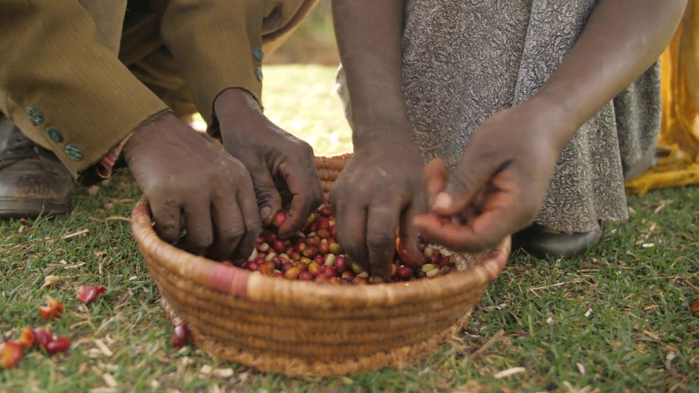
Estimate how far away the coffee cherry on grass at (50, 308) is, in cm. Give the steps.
Opposite edges: (58, 300), (43, 318)
True size ~ 2.0 cm
Size in pixels = sqrt((58 - 43)**2 + (318 - 300)**2) = 23 px
Focal length ~ 1130 px
Depth = focal length * true size / size in pixels = 1130 * 2.0 / 23 = 98.3 cm
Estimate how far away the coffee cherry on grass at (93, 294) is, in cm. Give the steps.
Opposite edges: (80, 301), (103, 285)
True size ~ 2.5 cm
Size in pixels = sqrt((103 - 80)**2 + (301 - 285)**2) = 28 px
Depth = focal length * true size / size in pixels = 1130 * 2.5 / 28 = 100.9 cm
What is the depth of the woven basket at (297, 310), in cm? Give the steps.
Opposite edges: (131, 223), (507, 263)
True size ~ 30.1 cm
Size in pixels = sqrt((507 - 131)**2 + (263 - 223)**2) = 378 px
Depth = focal length * true size / size in pixels = 1130 * 30.1 / 378 = 90.0 cm
